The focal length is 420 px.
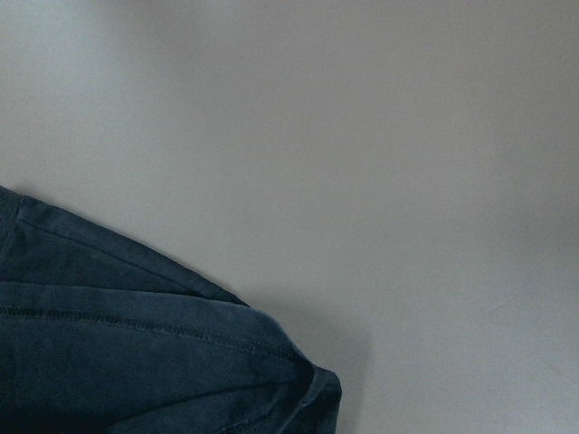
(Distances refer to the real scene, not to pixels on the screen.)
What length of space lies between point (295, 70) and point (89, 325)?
213 mm

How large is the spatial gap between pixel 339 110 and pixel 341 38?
0.060m

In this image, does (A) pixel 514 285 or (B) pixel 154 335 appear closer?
(B) pixel 154 335

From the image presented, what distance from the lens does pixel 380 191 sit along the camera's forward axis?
277mm

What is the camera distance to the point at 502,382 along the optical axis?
0.809 ft

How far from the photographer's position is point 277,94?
0.965 ft

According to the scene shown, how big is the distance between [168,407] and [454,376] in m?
0.164

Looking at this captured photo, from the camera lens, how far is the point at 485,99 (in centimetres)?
29.9

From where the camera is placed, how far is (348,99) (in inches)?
11.63

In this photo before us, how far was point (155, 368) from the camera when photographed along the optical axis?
0.230 m

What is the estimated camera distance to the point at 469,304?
0.849 ft

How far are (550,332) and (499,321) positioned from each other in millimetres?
32

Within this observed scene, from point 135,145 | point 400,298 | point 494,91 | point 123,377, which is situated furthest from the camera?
point 494,91

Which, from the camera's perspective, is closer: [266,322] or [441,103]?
[266,322]

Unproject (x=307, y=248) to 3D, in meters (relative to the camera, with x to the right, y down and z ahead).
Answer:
(0.010, 0.021, 0.264)

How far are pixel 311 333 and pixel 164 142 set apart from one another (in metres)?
0.157

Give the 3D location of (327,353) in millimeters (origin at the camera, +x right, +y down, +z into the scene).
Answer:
(22, 81, 247)

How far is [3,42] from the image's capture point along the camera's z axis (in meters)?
0.294

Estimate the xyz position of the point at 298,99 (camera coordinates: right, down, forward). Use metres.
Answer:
(0.006, -0.082, 0.294)

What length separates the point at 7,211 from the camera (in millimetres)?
244

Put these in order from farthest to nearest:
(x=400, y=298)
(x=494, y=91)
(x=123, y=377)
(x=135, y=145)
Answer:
(x=494, y=91) > (x=135, y=145) > (x=400, y=298) > (x=123, y=377)

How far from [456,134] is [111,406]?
10.76 inches

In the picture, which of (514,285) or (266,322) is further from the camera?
(514,285)
